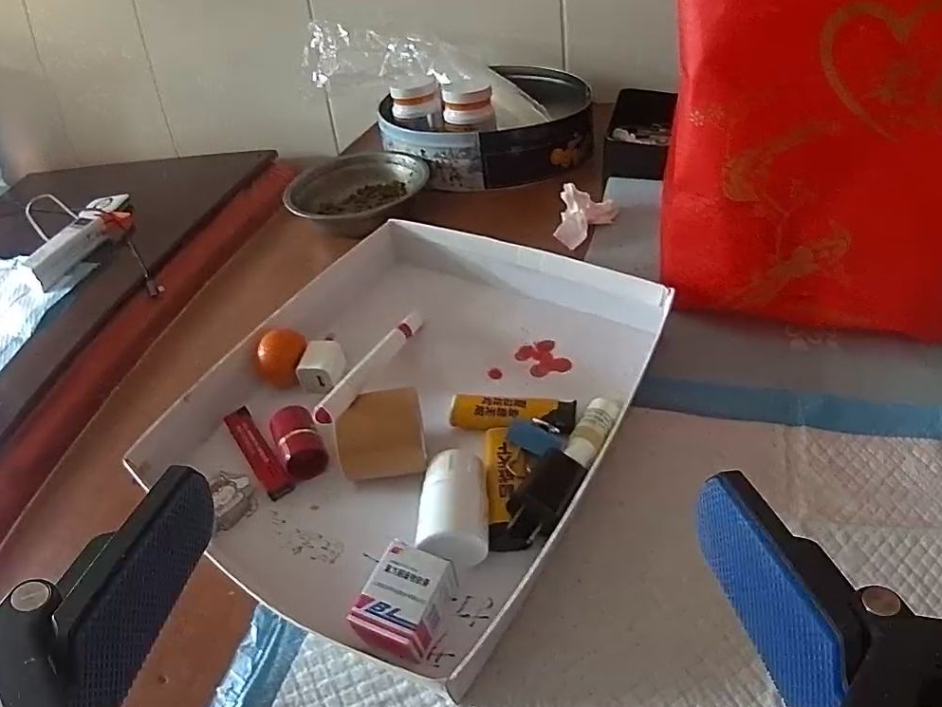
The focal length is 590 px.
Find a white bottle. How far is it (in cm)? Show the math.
Position in the image: (452, 507)
Opposite edges: (418, 511), (487, 511)
Size in pixels = 487 - 418 = 69 px
Real size ~ 3.4 cm
Depth = focal length * real size / size in pixels = 590 * 3.4 / 69 = 29.1 cm
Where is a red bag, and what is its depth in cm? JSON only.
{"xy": [841, 125], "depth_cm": 28.3}
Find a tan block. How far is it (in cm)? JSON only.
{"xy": [381, 434], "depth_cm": 31.7}
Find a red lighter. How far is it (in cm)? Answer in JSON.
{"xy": [255, 453], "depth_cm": 35.1}
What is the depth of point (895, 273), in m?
0.321
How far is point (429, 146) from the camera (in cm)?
59.5
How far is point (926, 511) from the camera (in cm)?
26.0
